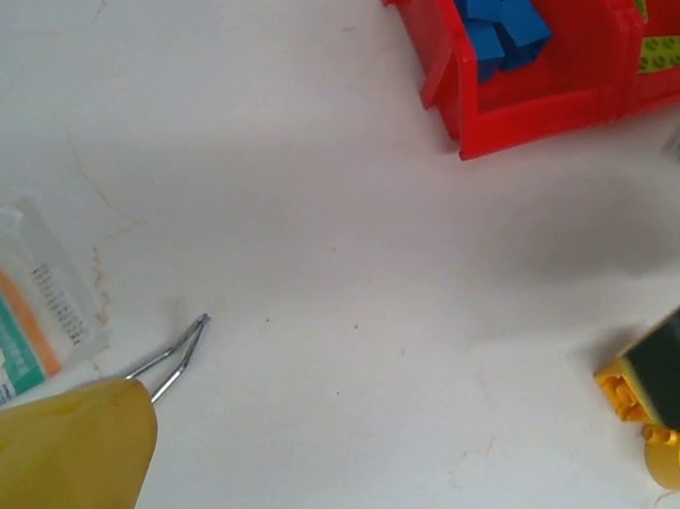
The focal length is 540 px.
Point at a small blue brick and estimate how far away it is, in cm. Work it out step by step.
Pixel: (483, 34)
Edges: (480, 22), (493, 76)
Span in the image = √((493 − 480)² + (76 − 22)²) = 56 px
Real span ≈ 3.8 cm
Depth = focal length × real span ÷ span in the image = 540 × 3.8 ÷ 56 = 36.6 cm
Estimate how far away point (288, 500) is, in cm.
27.3
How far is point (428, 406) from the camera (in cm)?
30.4
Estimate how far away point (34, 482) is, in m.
0.07
